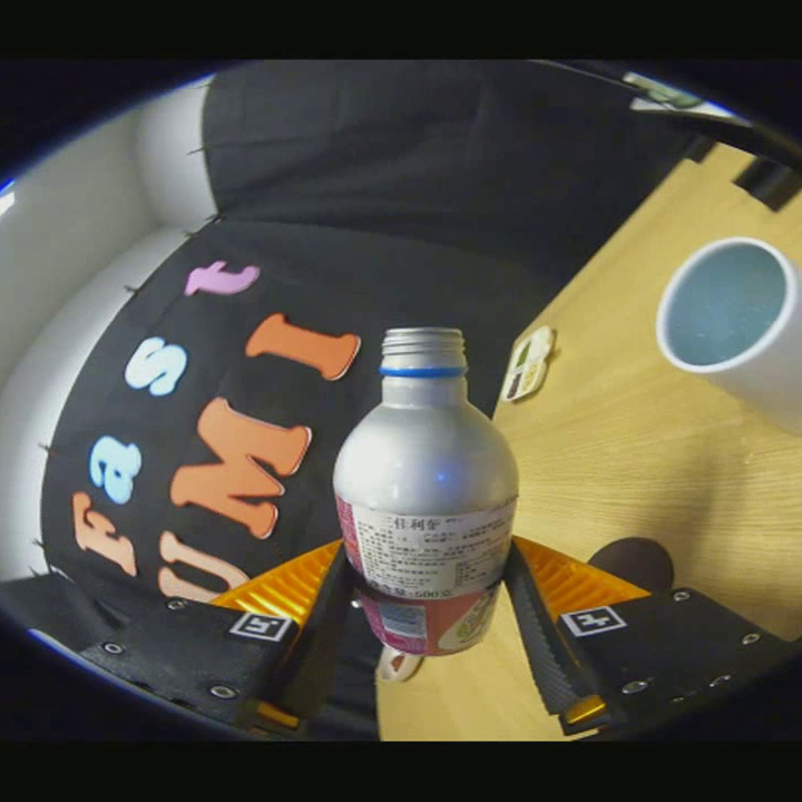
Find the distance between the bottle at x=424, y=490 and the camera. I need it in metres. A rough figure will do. 0.10
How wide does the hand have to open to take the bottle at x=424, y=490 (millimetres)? 57
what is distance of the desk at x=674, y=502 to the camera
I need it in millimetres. 189
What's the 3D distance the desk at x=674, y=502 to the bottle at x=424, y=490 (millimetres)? 195
